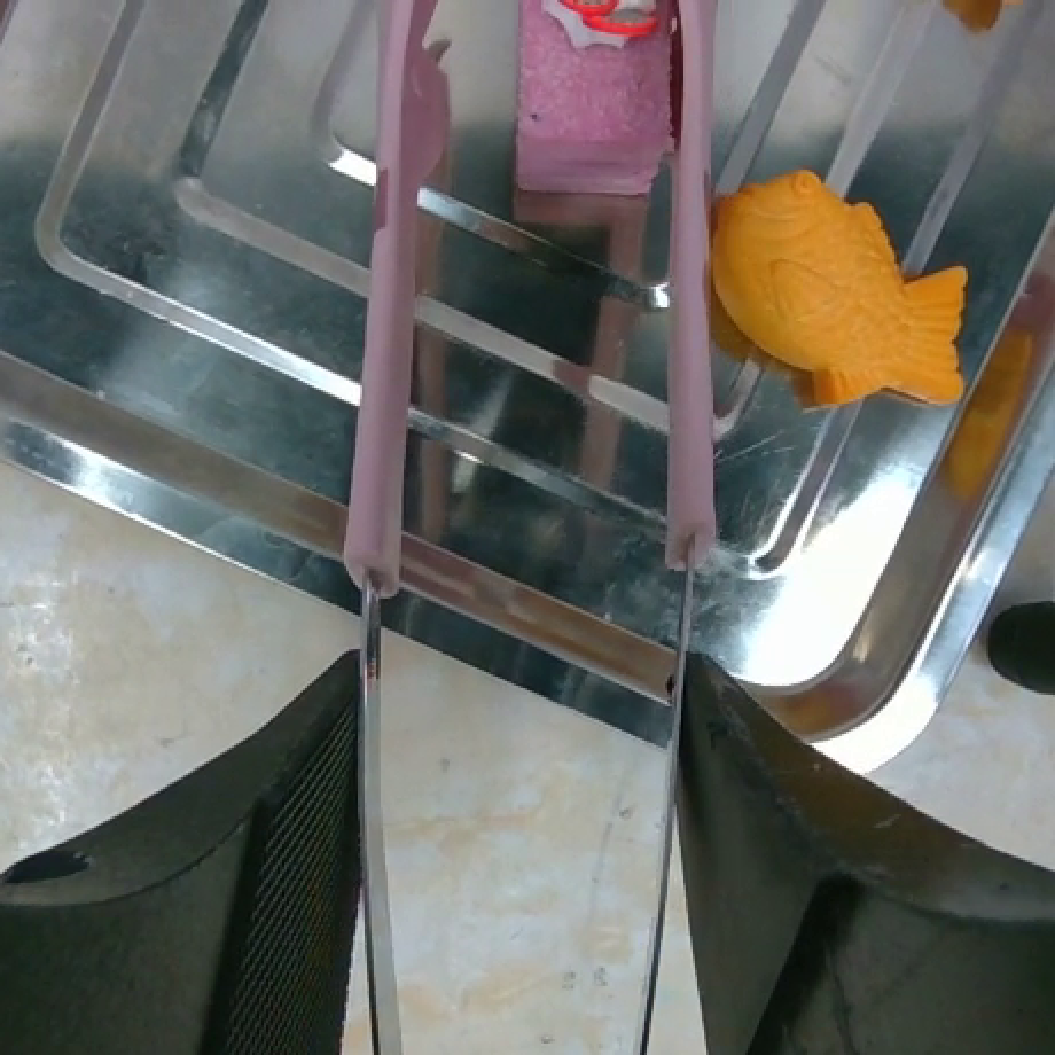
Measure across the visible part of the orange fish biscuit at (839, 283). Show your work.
True size ~ 4.1 cm
Opposite edges: (839, 198), (839, 404)
Size in pixels = 404 - 198 = 206 px
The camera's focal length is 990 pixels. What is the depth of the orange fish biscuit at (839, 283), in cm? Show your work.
Depth = focal length * true size / size in pixels = 990 * 4.1 / 206 = 19.7 cm
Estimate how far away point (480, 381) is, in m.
0.215
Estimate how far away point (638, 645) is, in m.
0.219
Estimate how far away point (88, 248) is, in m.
0.210
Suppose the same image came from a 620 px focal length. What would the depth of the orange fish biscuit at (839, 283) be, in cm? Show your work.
Depth = focal length * true size / size in pixels = 620 * 4.1 / 206 = 12.3 cm
